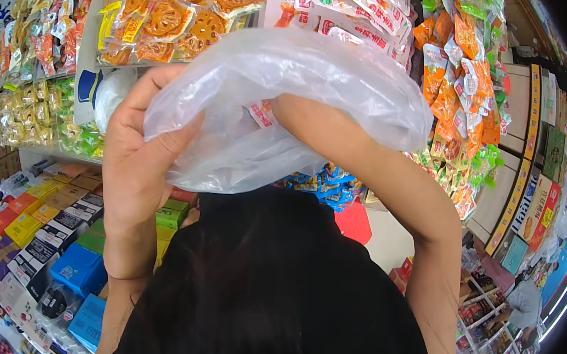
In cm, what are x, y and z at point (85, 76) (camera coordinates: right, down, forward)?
(-37.5, -20.2, 24.4)

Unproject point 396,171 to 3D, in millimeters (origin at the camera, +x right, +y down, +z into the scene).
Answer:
(125, -6, 215)

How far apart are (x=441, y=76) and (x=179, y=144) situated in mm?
408

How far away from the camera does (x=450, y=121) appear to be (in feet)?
1.01

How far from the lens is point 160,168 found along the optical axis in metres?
0.11

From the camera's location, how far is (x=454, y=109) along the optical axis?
295 millimetres

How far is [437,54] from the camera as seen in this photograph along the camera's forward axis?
0.840 ft

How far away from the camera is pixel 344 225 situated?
3.120 ft

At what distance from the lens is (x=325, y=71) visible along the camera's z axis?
0.08m

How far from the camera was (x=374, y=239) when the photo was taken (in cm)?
96.0

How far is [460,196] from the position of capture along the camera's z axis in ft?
1.74

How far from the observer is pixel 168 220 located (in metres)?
0.94

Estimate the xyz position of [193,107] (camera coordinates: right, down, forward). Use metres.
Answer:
(-0.043, -0.034, 0.094)
